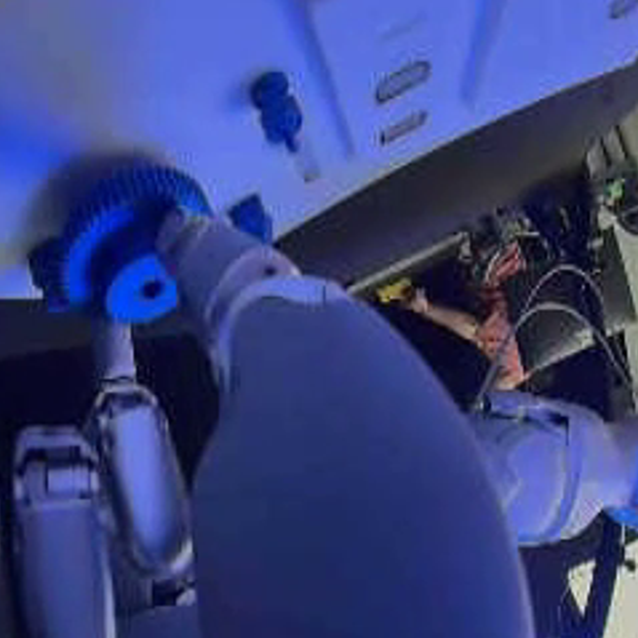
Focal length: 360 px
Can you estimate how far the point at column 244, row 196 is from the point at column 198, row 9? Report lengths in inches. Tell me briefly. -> 4.3 inches or so.
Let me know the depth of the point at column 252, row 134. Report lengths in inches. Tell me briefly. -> Around 5.4 inches.
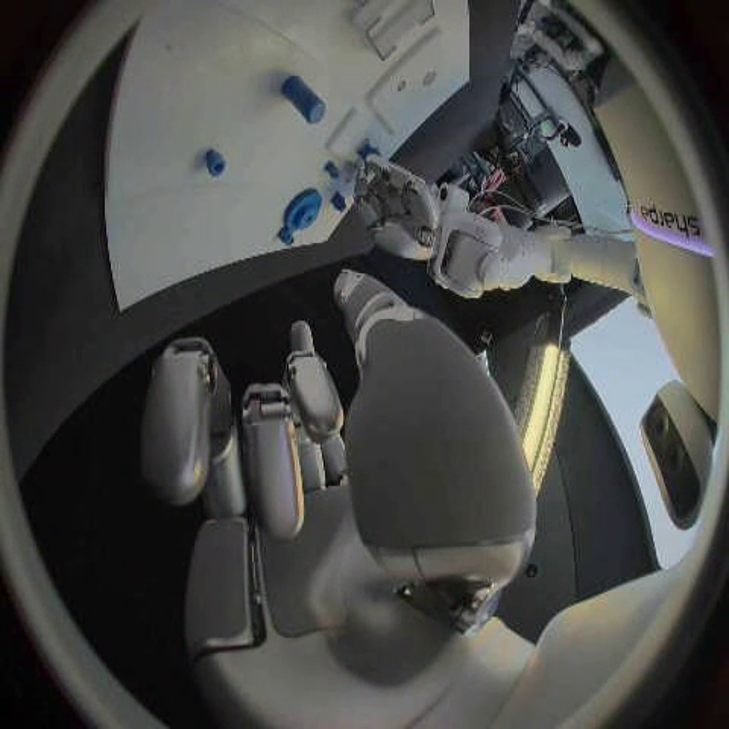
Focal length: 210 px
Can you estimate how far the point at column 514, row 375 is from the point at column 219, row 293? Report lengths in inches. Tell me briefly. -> 95.6 inches or so.
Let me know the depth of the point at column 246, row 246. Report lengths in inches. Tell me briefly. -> Around 9.4 inches.
